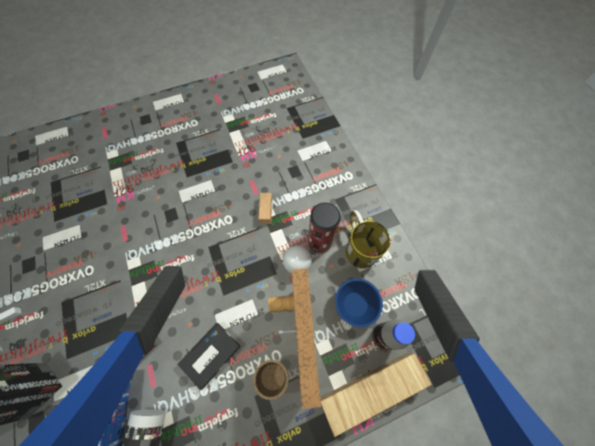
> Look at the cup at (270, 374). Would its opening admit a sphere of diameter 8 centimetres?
Nope.
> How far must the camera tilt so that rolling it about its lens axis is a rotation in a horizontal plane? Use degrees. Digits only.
24
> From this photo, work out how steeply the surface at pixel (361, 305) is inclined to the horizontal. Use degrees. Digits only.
0
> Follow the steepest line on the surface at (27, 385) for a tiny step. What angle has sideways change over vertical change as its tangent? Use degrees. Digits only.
0
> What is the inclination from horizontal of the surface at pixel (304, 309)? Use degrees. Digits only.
0
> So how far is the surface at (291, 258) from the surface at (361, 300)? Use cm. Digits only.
16
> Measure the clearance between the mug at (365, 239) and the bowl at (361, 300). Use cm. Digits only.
3
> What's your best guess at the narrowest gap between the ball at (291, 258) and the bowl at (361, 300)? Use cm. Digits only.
7
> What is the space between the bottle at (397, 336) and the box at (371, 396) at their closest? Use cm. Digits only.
2
